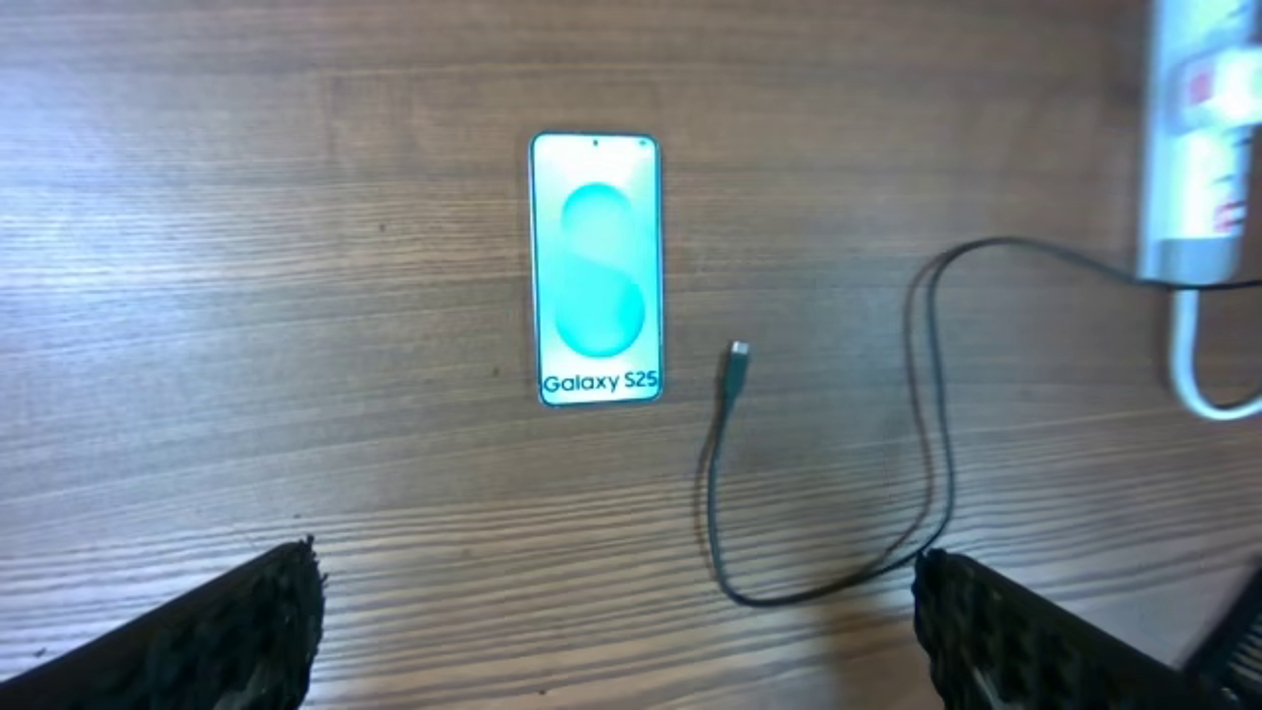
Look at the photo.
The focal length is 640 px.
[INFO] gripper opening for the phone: 69 mm
